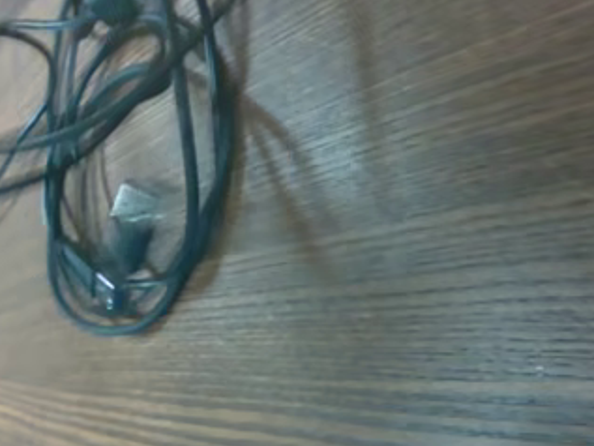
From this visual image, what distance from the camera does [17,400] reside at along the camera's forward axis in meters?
0.326

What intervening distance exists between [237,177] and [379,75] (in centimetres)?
5.9

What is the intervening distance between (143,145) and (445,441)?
0.158 meters

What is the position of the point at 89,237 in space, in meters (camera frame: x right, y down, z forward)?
(-0.092, 0.006, 0.265)

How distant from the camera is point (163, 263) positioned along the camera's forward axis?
8.44 inches

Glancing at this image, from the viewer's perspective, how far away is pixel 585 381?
0.346 ft

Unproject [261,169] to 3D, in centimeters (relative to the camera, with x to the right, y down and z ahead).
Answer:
(-1.0, -1.5, 17.6)

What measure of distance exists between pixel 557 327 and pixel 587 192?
25 mm

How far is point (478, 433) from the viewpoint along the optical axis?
12.0cm

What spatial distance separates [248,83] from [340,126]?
43mm

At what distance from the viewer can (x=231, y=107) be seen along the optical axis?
18.9 centimetres

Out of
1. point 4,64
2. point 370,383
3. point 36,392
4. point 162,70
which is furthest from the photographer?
point 4,64

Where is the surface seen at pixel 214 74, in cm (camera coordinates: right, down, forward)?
(-2.7, -4.8, 19.8)

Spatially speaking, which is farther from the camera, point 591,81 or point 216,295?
point 216,295

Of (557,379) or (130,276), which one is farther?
(130,276)

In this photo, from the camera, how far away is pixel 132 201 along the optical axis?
23.6 centimetres

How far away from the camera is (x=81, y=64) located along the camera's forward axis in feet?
0.915

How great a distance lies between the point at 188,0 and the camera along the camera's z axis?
21.2 cm

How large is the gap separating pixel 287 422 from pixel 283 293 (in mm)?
35

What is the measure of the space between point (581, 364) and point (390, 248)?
0.048 meters

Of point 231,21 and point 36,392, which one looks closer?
point 231,21

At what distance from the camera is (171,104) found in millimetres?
218

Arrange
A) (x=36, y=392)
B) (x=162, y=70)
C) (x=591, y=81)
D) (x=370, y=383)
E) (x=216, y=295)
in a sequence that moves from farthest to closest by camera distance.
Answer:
(x=36, y=392) > (x=162, y=70) > (x=216, y=295) > (x=370, y=383) > (x=591, y=81)
